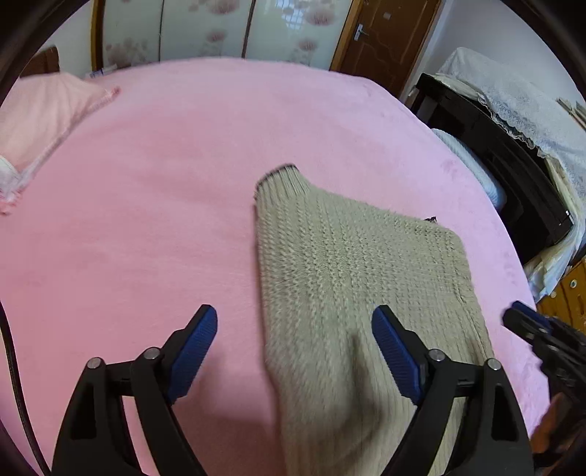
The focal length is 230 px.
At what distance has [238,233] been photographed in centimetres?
22.6

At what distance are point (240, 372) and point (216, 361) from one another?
0.068 feet

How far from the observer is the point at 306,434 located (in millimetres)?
107

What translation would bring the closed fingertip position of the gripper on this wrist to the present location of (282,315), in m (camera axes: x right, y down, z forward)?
(-0.007, 0.012, 0.022)

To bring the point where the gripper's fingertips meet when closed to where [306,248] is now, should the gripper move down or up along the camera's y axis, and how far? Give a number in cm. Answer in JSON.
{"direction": "up", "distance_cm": 3.5}

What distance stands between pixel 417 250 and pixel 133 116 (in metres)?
0.597

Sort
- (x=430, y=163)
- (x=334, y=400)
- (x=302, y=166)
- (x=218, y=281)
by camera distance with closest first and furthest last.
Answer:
(x=334, y=400) → (x=218, y=281) → (x=302, y=166) → (x=430, y=163)

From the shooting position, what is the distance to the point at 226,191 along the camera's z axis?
25.9 cm

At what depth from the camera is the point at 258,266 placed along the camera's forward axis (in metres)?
0.209

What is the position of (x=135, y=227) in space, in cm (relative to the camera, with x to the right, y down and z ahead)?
(-17.3, -2.3, 20.2)

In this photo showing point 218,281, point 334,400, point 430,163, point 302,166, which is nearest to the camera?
point 334,400

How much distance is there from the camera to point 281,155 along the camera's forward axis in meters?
0.325

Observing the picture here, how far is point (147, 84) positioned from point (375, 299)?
901 mm

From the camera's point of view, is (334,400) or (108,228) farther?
(108,228)

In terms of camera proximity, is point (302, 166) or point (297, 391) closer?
point (297, 391)

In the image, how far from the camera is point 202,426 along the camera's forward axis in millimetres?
119

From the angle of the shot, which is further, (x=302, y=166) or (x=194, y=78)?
(x=194, y=78)

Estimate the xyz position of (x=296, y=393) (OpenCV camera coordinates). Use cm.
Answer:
(0.2, 9.4, 12.4)

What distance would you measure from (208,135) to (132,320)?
1.015 feet

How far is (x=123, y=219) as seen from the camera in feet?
0.672

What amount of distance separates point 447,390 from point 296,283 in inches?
4.90

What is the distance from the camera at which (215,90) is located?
47.6cm

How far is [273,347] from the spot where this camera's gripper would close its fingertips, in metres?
0.039

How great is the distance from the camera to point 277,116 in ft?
1.352

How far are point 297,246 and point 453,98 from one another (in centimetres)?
159.1

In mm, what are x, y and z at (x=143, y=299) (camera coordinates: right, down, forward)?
(-133, 45, 163)

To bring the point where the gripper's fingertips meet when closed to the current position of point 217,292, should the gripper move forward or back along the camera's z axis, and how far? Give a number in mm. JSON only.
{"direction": "forward", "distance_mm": 56}
